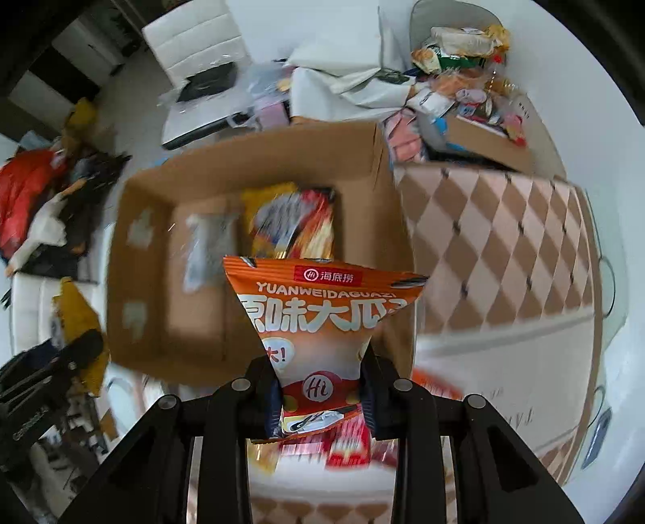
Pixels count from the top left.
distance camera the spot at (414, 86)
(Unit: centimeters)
approximately 52.5 centimeters
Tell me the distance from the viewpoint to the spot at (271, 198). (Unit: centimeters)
approximately 31.8 centimeters
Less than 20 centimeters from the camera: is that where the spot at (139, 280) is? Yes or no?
no
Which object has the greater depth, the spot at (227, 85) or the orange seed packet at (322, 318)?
the spot at (227, 85)
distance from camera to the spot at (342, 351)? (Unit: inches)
approximately 3.6 inches
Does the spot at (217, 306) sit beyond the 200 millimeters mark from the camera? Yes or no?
yes
